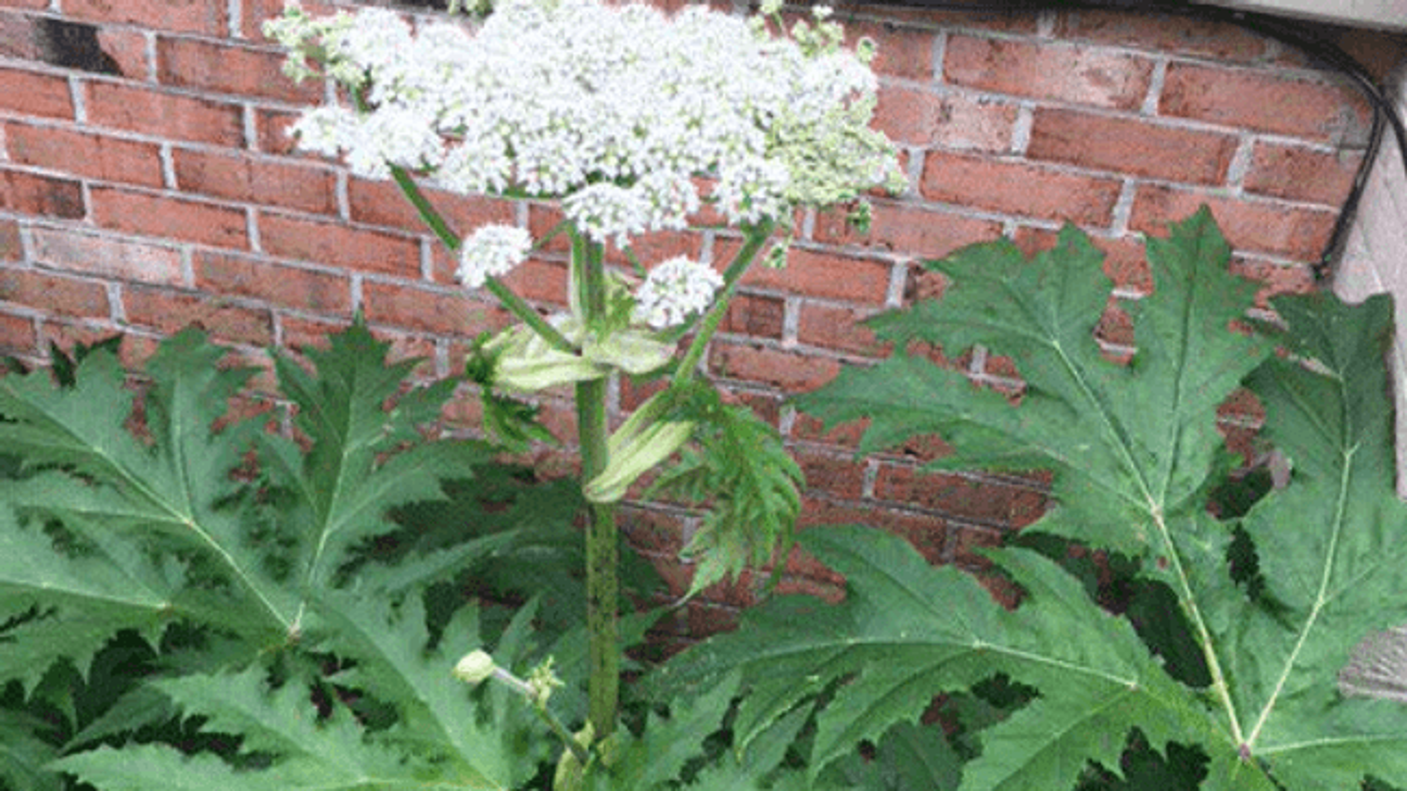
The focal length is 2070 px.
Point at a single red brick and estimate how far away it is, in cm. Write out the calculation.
Location: (1164, 33)
Opposite edges: (1056, 20), (1269, 48)
Span in the image = √((1269 - 1056)² + (48 - 20)²) = 215 px
True span ≈ 21.1 cm
Depth = focal length × true span / span in the image = 2070 × 21.1 / 215 = 203.1 cm
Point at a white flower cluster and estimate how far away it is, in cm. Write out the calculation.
Location: (676, 292)
Opposite edges: (632, 318), (715, 272)
Span in the image = √((715 - 632)² + (318 - 272)²) = 95 px
True span ≈ 6.8 cm
Depth = focal length × true span / span in the image = 2070 × 6.8 / 95 = 148.2 cm
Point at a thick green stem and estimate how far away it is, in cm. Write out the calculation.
Location: (598, 511)
Opposite edges: (580, 237), (606, 733)
Span in the image = √((606 - 580)² + (733 - 237)²) = 497 px
True span ≈ 40.8 cm
Depth = focal length × true span / span in the image = 2070 × 40.8 / 497 = 169.9 cm
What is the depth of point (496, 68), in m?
1.468
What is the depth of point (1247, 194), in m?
2.108
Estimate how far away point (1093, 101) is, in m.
2.080
